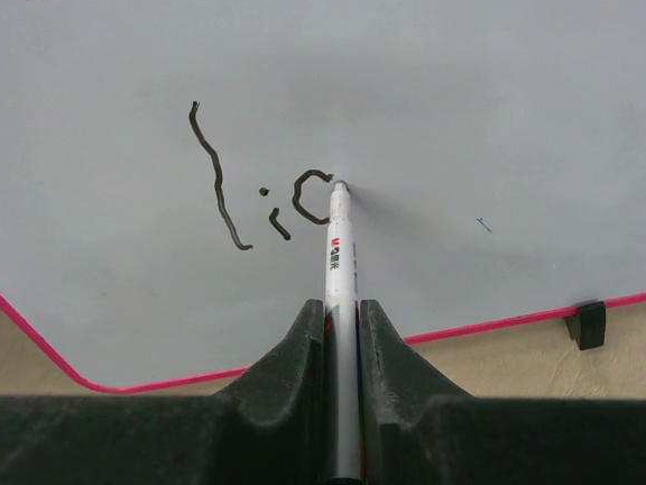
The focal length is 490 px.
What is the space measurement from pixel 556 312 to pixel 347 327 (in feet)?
0.570

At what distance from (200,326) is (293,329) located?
14.7 cm

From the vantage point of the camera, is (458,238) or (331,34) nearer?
(331,34)

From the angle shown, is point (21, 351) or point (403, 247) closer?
point (403, 247)

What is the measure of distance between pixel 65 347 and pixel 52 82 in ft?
0.482

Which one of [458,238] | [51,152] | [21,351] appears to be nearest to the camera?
[51,152]

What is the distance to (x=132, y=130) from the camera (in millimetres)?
186

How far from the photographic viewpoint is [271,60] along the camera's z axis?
16.9 cm

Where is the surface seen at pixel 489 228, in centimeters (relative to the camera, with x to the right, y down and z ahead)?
(7.4, -0.6, 21.3)

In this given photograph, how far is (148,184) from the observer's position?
0.656ft

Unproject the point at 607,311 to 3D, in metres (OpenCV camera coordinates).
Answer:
(0.159, 0.038, 0.261)

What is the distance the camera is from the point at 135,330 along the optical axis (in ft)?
0.828

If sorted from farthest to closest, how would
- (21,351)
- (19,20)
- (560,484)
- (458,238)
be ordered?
(21,351) → (458,238) → (19,20) → (560,484)

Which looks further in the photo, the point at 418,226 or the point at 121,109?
the point at 418,226

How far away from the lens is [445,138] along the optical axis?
0.610 feet

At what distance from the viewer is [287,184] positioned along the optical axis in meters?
0.200

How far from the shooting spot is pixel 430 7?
158 millimetres

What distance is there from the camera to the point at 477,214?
0.208 metres

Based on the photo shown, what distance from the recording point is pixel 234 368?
0.270 metres

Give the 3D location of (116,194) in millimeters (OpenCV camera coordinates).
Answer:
(-84, -19, 203)

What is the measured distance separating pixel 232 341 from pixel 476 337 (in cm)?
13.7

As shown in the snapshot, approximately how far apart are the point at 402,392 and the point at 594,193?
0.542 feet
